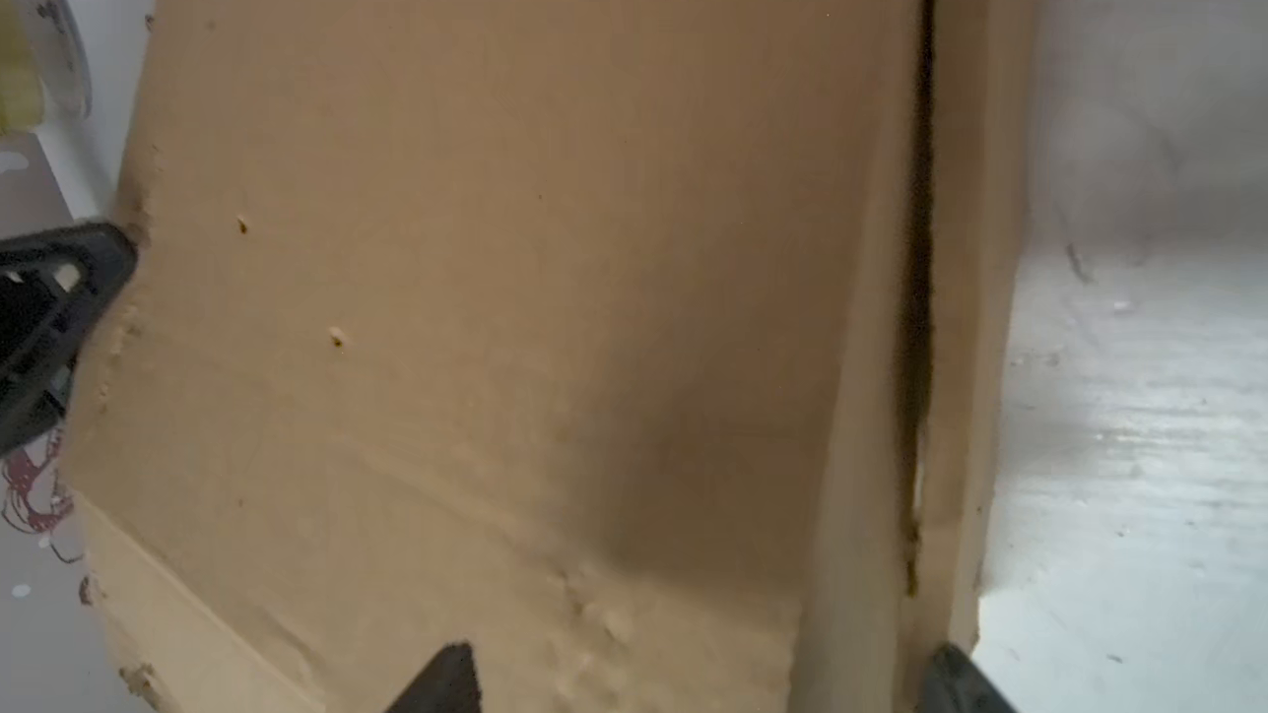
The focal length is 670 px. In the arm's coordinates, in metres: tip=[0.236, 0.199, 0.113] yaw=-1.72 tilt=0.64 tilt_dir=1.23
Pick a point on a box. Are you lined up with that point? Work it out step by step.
Box: pixel (525, 179)
Spot straight below the gripper: (921, 397)
Error right in the image ≈ -0.054 m
Error up in the image ≈ 0.058 m
Image right, in the arm's axes = (cos(yaw), sin(yaw)) = (cos(-1.72), sin(-1.72)) = (-0.149, -0.989)
Image up, in the arm's axes = (-sin(yaw), cos(yaw)) = (0.989, -0.149)
Move = error right × image right + error up × image up = -0.054 × (-0.149, -0.989) + 0.058 × (0.989, -0.149) = (0.065, 0.045) m
New position = tip + move = (0.236, 0.199) + (0.065, 0.045) = (0.301, 0.244) m
Length of the move = √(0.065² + 0.045²) = 0.079 m
Lined up (within 0.02 m)? 0.079 ≥ 0.02, so no
